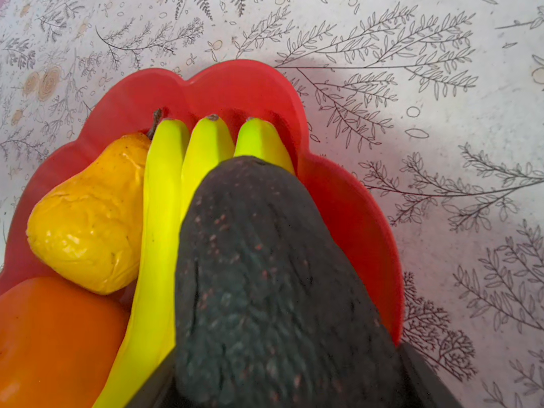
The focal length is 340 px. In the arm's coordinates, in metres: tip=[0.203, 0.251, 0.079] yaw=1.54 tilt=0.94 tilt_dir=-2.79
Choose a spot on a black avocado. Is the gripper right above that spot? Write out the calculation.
Black avocado: pixel (286, 362)
Where the gripper would land: (294, 366)
Error right in the picture: about 0.013 m, after correcting for the viewing angle (in raw pixels, the point is left of the landing spot)
Error up in the picture: about 0.004 m
Picture right, in the arm's axes = (cos(yaw), sin(yaw)) = (cos(1.54), sin(1.54)) = (0.031, 1.000)
Picture up, in the arm's axes = (-sin(yaw), cos(yaw)) = (-1.000, 0.031)
Move = error right * picture right + error up * picture up = 0.013 * (0.031, 1.000) + 0.004 * (-1.000, 0.031) = (-0.004, 0.013) m
Target = tip + move = (0.203, 0.251) + (-0.004, 0.013) = (0.199, 0.264) m
Distance to move = sqrt((-0.004)^2 + 0.013^2) = 0.014 m
Lined up (within 0.02 m)? 0.014 < 0.02, so yes
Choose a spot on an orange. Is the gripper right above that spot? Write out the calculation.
Orange: pixel (38, 354)
Where the gripper would land: (294, 366)
Error right in the picture: about -0.135 m
Error up in the picture: about -0.003 m
Picture right, in the arm's axes = (cos(yaw), sin(yaw)) = (cos(1.54), sin(1.54)) = (0.031, 1.000)
Picture up, in the arm's axes = (-sin(yaw), cos(yaw)) = (-1.000, 0.031)
Move = error right * picture right + error up * picture up = -0.135 * (0.031, 1.000) + (-0.003) * (-1.000, 0.031) = (-0.001, -0.135) m
Target = tip + move = (0.203, 0.251) + (-0.001, -0.135) = (0.202, 0.116) m
Distance to move = sqrt((-0.001)^2 + (-0.135)^2) = 0.135 m
Lined up (within 0.02 m)? 0.135 >= 0.02, so no
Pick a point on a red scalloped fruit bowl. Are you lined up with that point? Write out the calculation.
Red scalloped fruit bowl: pixel (239, 90)
Where the gripper would land: (294, 366)
Error right in the picture: about -0.040 m
Error up in the picture: about 0.111 m
Picture right, in the arm's axes = (cos(yaw), sin(yaw)) = (cos(1.54), sin(1.54)) = (0.031, 1.000)
Picture up, in the arm's axes = (-sin(yaw), cos(yaw)) = (-1.000, 0.031)
Move = error right * picture right + error up * picture up = -0.040 * (0.031, 1.000) + 0.111 * (-1.000, 0.031) = (-0.112, -0.037) m
Target = tip + move = (0.203, 0.251) + (-0.112, -0.037) = (0.091, 0.214) m
Distance to move = sqrt((-0.112)^2 + (-0.037)^2) = 0.118 m
Lined up (within 0.02 m)? 0.118 >= 0.02, so no
